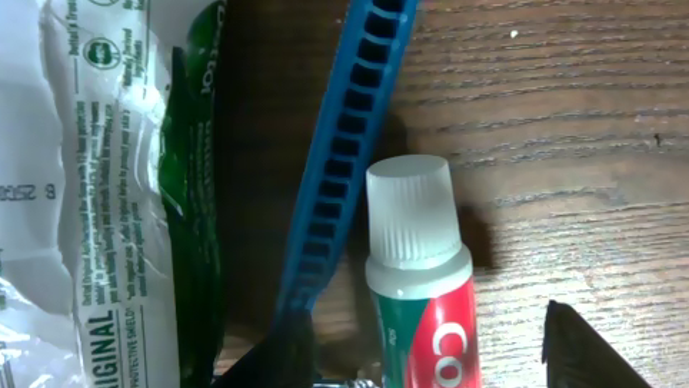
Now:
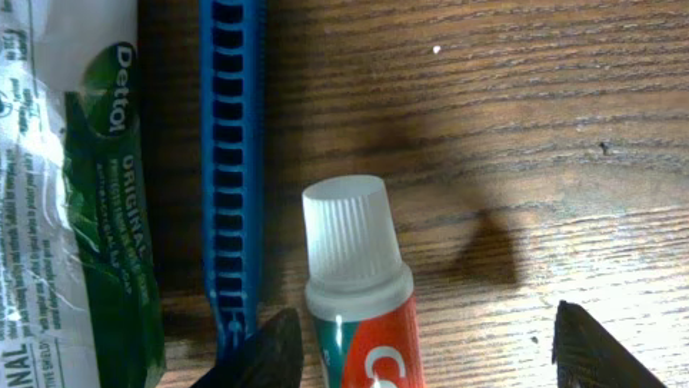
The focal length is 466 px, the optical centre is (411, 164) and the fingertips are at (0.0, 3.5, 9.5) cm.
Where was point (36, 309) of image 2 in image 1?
[124, 275]
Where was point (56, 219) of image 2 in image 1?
[145, 182]
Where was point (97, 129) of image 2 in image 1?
[193, 89]
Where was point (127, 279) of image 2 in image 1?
[207, 248]
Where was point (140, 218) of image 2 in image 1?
[211, 188]
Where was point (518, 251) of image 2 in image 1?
[571, 235]
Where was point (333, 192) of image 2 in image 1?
[399, 171]
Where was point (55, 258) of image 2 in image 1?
[143, 222]
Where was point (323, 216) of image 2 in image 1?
[386, 194]
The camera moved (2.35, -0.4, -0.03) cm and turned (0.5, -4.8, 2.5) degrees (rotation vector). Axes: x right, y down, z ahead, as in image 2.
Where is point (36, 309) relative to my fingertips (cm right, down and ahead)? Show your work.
In image 1: (124, 275)
Lens distortion: small
Without the rotation = (124, 275) rotated by (-0.5, 4.8, -2.5) degrees = (180, 285)
Disparity in x = 180 - 36 = 144 px
Pixels from centre = 180 - 411 = -231 px
Depth = (focal length × move right - pixels from centre × move ahead) / disparity = (466 × 2.35 - (-231) × (-0.03)) / 144 = (1095.1 - 6.93) / 144 = 1088.17 / 144 = 7.6 cm
Right of the camera = (x - centre x) × depth / focal length = (36 - 411) × 7.6 / 466 = -6.1 cm
Down from the camera = (y - centre y) × depth / focal length = (309 - 164) × 7.6 / 466 = 2.4 cm
From the fingertips = (right, down, depth) - fingertips = (-6.1, 2.4, 7.6) - (0.0, 3.5, 9.5) = (-6.1, -1.1, -1.9) cm
Is that point where the fingertips would close? no
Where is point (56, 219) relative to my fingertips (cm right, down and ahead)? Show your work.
In image 1: (145, 182)
Lens distortion: small
Without the rotation = (145, 182) rotated by (-0.5, 4.8, -2.5) degrees = (195, 196)
Disparity in x = 195 - 56 = 139 px
Pixels from centre = 195 - 411 = -216 px
Depth = (focal length × move right - pixels from centre × move ahead) / disparity = (466 × 2.35 - (-216) × (-0.03)) / 139 = (1095.1 - 6.48) / 139 = 1088.62 / 139 = 7.8 cm
Right of the camera = (x - centre x) × depth / focal length = (56 - 411) × 7.8 / 466 = -5.9 cm
Down from the camera = (y - centre y) × depth / focal length = (219 - 164) × 7.8 / 466 = 0.9 cm
From the fingertips = (right, down, depth) - fingertips = (-5.9, 0.9, 7.8) - (0.0, 3.5, 9.5) = (-5.9, -2.6, -1.7) cm
Is that point where the fingertips would close? no
